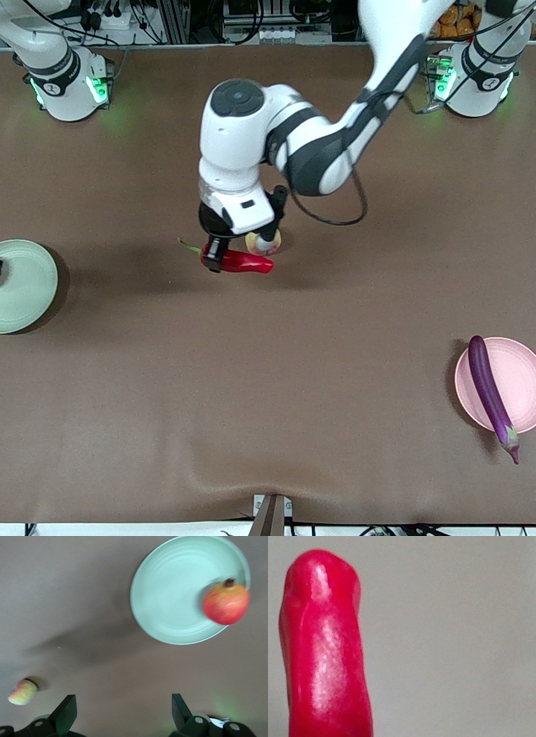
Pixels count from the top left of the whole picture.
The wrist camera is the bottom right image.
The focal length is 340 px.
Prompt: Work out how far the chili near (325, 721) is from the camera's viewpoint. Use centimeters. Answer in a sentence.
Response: I'd estimate 11.4 centimetres.

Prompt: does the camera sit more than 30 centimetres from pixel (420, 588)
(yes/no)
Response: Yes

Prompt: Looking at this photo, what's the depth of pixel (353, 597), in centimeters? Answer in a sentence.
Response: The depth is 12.7 centimetres.

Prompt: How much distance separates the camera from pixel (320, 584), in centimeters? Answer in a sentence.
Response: It's roughly 12.1 centimetres from the lens.

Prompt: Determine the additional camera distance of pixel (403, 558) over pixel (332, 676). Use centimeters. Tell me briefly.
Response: Something like 26.4 centimetres.

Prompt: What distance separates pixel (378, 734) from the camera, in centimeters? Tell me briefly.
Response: Depth: 39.4 centimetres.

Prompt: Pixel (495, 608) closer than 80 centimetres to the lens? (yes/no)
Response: Yes

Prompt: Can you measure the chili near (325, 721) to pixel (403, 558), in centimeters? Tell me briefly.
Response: roughly 29.1 centimetres

